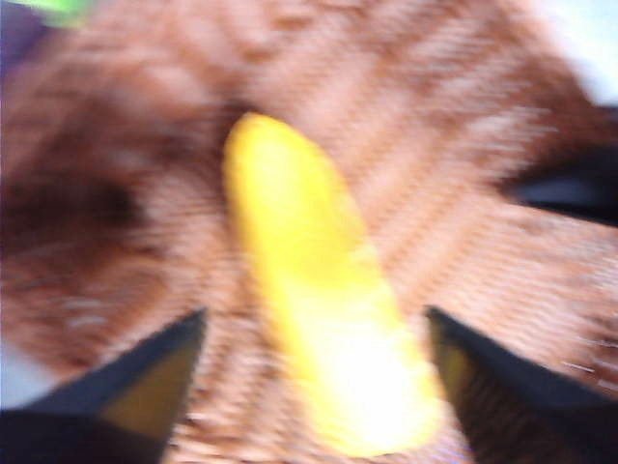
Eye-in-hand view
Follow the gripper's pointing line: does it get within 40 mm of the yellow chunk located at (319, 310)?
Yes.
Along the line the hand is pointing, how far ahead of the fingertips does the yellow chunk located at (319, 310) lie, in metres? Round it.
0.04
